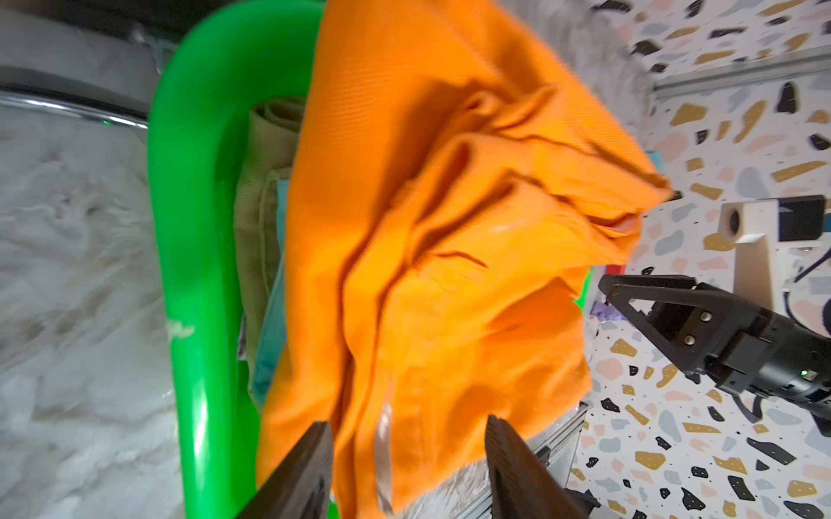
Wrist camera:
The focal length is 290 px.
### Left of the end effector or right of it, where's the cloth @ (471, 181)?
right

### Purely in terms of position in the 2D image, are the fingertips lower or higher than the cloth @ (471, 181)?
lower

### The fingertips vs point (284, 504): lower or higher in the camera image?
higher

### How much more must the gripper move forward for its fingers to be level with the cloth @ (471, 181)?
2.0 inches

